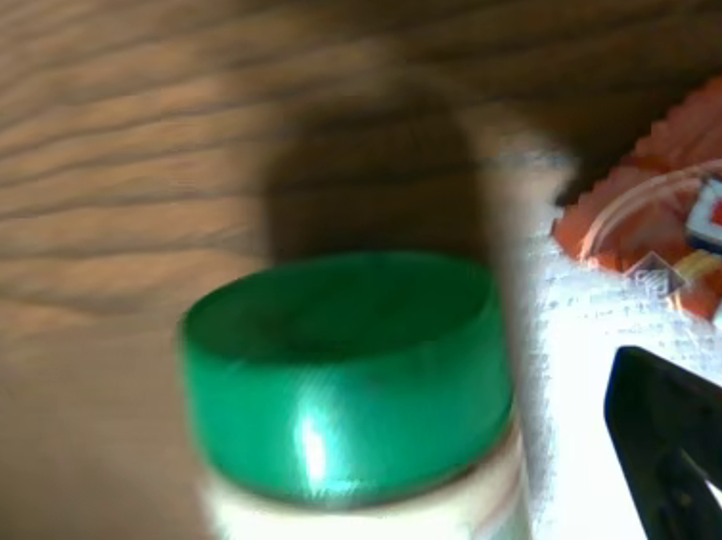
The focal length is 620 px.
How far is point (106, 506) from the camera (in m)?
0.22
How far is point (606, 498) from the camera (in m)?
0.15
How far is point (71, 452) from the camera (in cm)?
22.4
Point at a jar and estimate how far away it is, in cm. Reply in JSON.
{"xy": [349, 385], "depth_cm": 9.7}
